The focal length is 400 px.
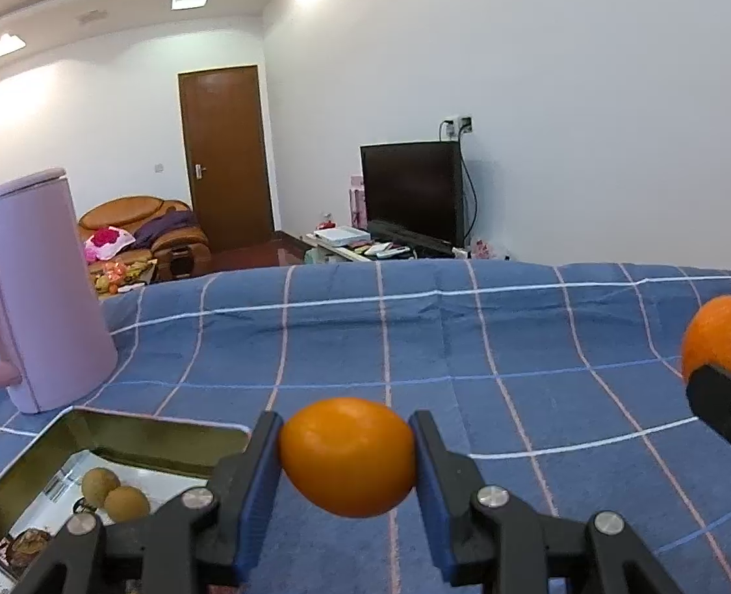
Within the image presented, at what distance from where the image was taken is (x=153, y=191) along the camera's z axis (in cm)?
360.7

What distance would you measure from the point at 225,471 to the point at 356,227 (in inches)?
94.56

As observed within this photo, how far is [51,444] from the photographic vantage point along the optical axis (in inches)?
7.23

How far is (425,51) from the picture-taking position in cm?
163.2

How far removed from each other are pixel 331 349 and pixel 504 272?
17.9 cm

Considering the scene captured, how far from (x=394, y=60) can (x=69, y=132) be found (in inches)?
132.56

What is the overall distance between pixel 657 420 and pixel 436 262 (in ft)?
0.825

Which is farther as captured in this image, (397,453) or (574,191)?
(574,191)

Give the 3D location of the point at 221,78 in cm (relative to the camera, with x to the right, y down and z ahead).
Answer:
(-152.1, -240.4, 364.9)

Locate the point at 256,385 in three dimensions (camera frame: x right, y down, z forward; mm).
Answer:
(-90, 73, 313)

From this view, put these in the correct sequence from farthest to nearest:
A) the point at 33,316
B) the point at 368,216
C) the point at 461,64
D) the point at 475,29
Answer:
the point at 368,216, the point at 461,64, the point at 475,29, the point at 33,316

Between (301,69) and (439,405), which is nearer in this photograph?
(439,405)

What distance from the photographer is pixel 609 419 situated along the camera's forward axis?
23.7 centimetres

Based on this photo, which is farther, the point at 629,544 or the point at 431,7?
the point at 431,7

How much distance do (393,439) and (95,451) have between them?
245mm

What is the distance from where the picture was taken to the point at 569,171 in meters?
1.174

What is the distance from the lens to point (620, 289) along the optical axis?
0.344m

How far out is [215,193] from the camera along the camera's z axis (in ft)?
13.037

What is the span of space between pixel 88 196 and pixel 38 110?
47.21 inches

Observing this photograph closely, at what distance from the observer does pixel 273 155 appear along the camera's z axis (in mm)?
4148

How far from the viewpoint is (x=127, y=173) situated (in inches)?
134.48

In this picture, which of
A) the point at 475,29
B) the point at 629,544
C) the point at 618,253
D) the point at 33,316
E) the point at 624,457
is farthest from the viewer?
the point at 475,29

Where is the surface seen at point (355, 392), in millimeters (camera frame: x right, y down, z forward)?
(-7, 73, 298)
